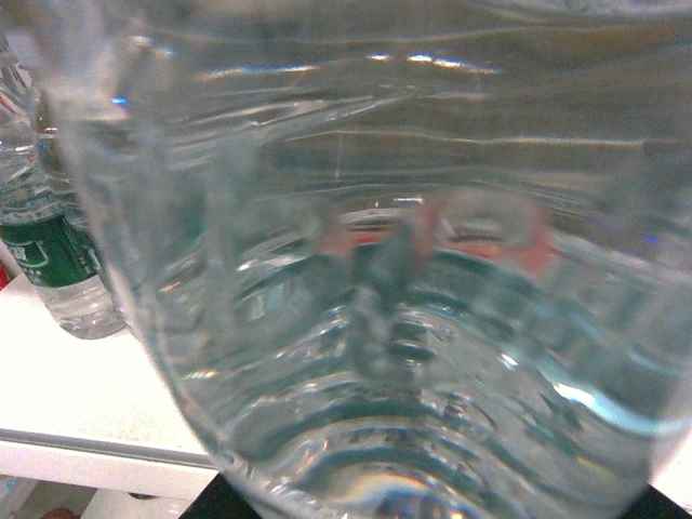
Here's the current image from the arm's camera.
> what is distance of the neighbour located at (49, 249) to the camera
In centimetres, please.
29.9 centimetres
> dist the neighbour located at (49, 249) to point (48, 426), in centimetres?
12.6 centimetres
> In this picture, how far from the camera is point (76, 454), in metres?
0.287 metres
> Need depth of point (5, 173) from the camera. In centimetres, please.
26.7 centimetres
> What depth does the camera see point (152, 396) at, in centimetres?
31.6 centimetres
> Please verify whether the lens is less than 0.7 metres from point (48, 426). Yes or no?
yes
